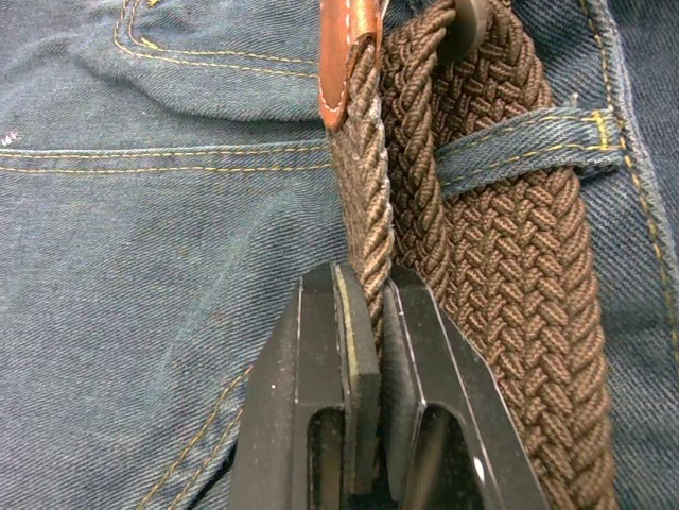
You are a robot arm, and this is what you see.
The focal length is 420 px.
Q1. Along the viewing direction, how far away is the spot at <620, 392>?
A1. about 86mm

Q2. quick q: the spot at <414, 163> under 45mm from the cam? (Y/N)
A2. N

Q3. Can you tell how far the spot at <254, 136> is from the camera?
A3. about 131mm

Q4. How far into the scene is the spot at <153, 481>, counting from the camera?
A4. about 97mm

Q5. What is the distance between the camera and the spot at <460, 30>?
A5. about 89mm

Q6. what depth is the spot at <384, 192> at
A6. about 79mm

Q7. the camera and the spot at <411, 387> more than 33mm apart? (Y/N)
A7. Y

